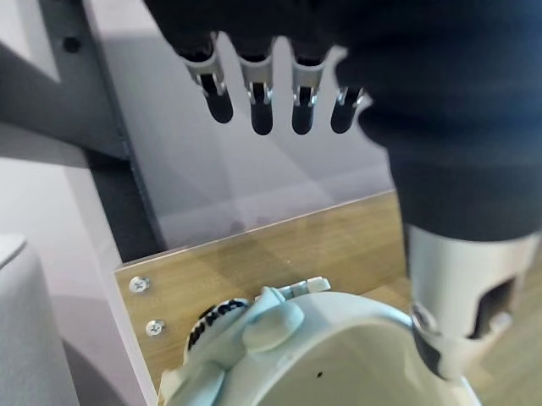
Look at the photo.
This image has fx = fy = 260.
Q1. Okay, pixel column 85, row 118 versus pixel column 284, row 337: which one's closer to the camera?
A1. Pixel column 284, row 337

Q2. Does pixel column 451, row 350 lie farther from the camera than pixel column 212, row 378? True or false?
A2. False

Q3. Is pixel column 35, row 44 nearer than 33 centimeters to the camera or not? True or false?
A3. True

